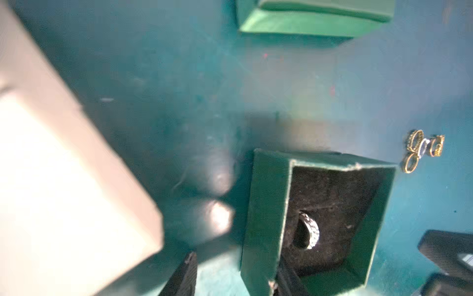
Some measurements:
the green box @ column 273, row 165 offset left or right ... Right by 1.9 centimeters.
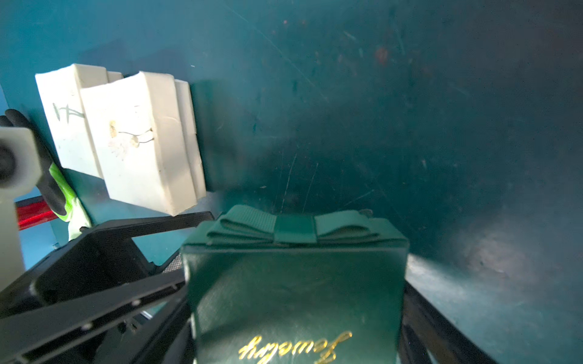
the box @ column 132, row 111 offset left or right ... Left by 10.4 centimeters.
